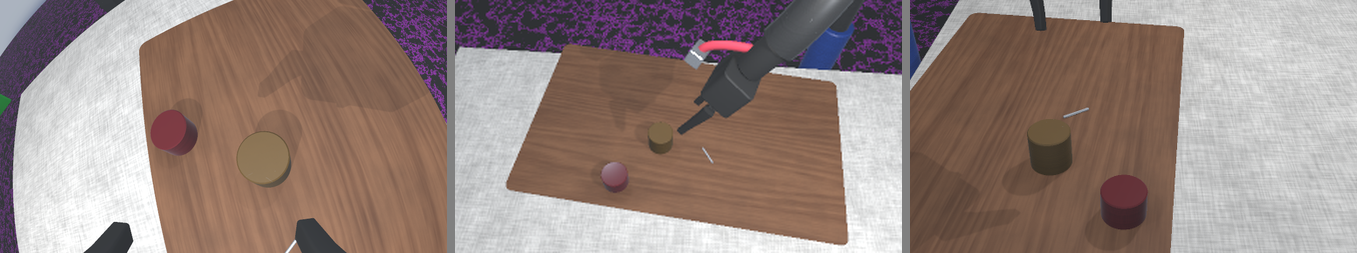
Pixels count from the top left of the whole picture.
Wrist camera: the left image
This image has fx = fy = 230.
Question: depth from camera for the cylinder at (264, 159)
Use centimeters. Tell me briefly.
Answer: The distance from the camera to the cylinder at (264, 159) is 21.7 centimeters.

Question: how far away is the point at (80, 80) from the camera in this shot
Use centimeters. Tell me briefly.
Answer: The point at (80, 80) is at a depth of 44.8 centimeters.

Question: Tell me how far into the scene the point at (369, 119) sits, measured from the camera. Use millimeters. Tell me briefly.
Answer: Looking through the camera, the point at (369, 119) is about 240 millimeters away.

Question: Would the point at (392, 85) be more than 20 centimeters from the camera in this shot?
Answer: Yes

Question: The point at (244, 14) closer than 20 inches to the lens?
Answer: Yes

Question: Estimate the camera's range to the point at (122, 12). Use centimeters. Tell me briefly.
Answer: Measured from the camera, the point at (122, 12) is 48.8 centimeters away.

